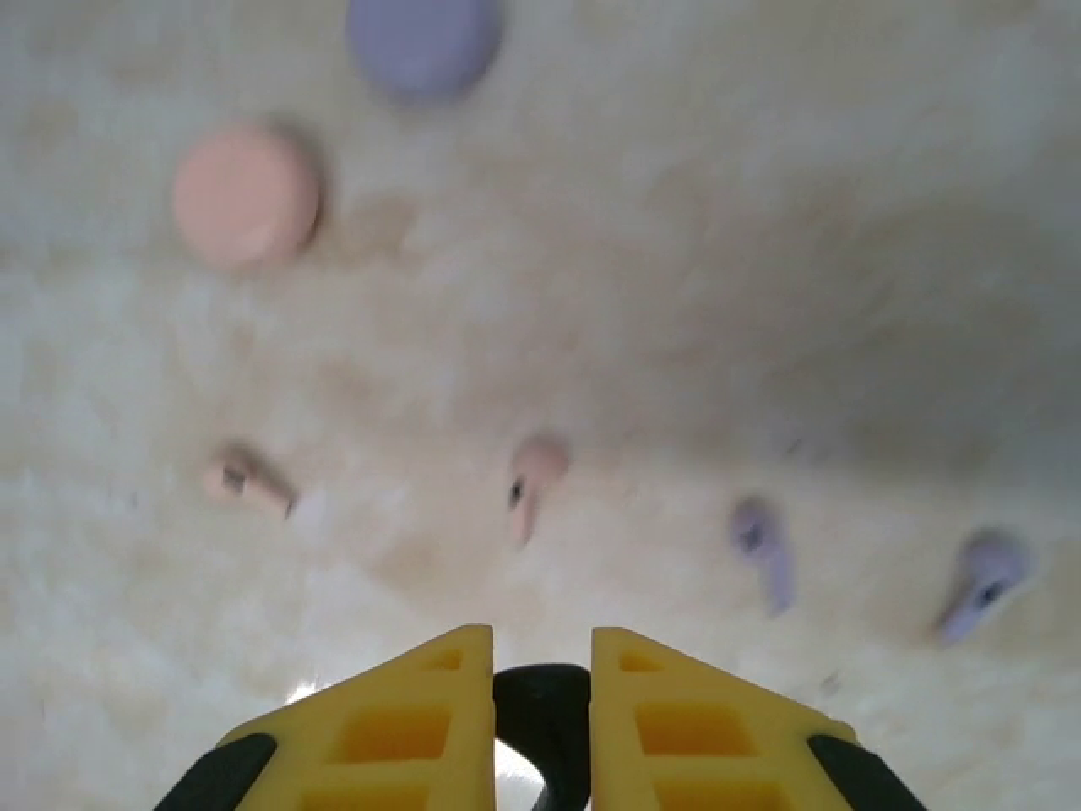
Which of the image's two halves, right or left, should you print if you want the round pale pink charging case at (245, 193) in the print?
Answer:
left
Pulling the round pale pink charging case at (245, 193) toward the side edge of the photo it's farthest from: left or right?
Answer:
right
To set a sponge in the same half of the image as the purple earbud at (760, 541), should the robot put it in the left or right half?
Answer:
right
